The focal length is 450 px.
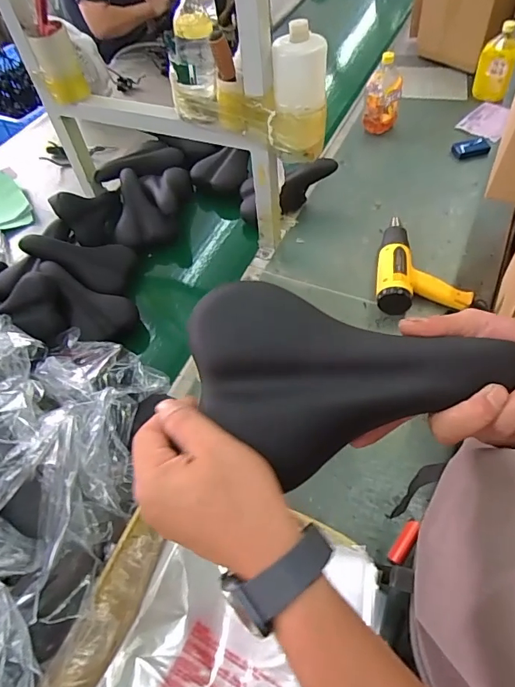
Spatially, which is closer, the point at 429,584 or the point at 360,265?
the point at 429,584

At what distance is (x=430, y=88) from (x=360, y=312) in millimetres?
951

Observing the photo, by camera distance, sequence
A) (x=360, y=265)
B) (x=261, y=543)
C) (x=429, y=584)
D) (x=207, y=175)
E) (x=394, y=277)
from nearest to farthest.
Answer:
(x=261, y=543) < (x=429, y=584) < (x=394, y=277) < (x=360, y=265) < (x=207, y=175)

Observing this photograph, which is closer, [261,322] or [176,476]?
[176,476]

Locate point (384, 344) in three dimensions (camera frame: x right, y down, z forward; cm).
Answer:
(9.4, 0.1, 33.4)

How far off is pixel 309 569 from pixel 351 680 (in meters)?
0.056

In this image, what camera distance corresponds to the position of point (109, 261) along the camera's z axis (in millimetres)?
1069

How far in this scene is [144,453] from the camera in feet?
0.996

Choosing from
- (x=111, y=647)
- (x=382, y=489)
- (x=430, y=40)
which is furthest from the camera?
(x=430, y=40)

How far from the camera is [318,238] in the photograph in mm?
1110

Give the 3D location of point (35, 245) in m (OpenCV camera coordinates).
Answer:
(-0.509, -0.224, 1.035)

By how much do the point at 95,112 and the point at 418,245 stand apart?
79.6cm

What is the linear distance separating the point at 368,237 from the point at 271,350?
84.5 cm

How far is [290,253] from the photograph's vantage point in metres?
1.102

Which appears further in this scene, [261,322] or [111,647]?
[111,647]

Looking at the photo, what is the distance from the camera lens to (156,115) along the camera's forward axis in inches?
38.62

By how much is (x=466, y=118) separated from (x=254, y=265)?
833 mm

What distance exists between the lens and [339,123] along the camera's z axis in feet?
4.532

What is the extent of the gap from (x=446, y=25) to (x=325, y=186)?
29.77 inches

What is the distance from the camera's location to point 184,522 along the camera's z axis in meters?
0.279

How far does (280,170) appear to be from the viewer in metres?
1.013

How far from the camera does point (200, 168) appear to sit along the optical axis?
1279mm

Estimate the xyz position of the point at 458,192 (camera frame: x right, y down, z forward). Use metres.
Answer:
(0.515, -0.387, 1.156)
